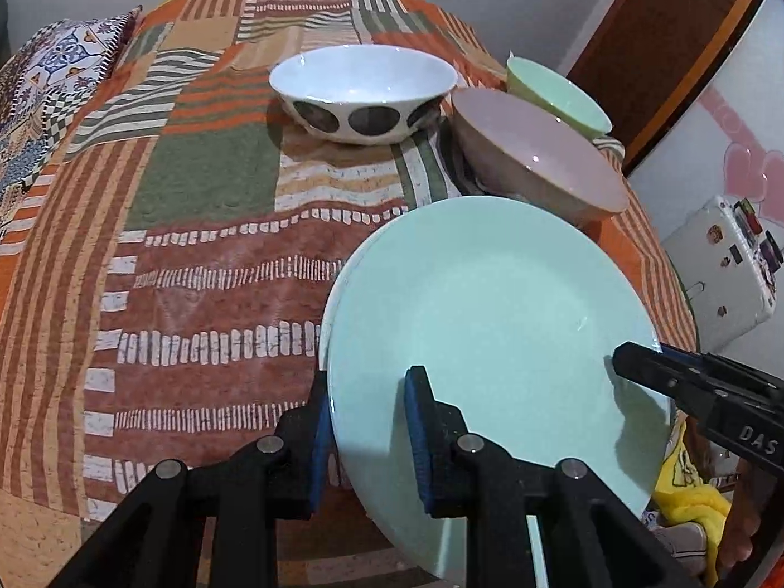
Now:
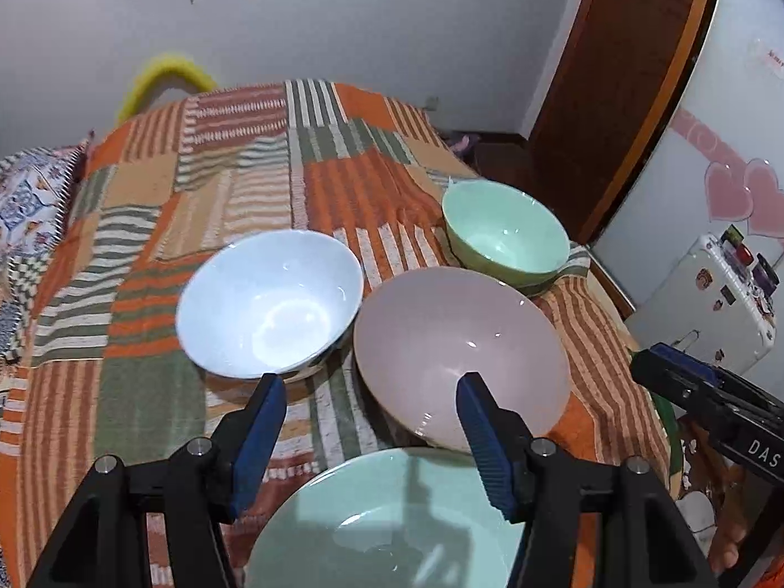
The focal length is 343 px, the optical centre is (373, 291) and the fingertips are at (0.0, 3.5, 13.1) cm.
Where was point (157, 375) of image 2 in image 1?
[224, 143]
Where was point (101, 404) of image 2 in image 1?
[149, 171]
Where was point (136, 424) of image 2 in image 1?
[190, 185]
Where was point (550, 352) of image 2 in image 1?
[604, 173]
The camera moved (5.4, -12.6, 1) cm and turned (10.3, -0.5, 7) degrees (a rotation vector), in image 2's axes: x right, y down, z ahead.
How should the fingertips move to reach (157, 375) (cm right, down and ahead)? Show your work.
In image 1: (224, 143)
Lens distortion: too large to triangulate
Estimated depth: about 23.4 cm
Right of the camera: about -17.7 cm
Down from the camera: about 6.8 cm
Offset = (right, down, depth) - fingertips = (-17.7, 6.8, 23.4) - (0.0, 3.5, 13.1) = (-17.7, 3.3, 10.3) cm
Between the fingers? no
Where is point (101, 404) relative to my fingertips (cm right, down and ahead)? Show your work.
In image 1: (149, 171)
Lens distortion: too large to triangulate
Estimated depth: about 20.8 cm
Right of the camera: about -22.8 cm
Down from the camera: about 9.4 cm
Offset = (right, down, depth) - fingertips = (-22.8, 9.4, 20.8) - (0.0, 3.5, 13.1) = (-22.8, 5.9, 7.7) cm
Between the fingers? no
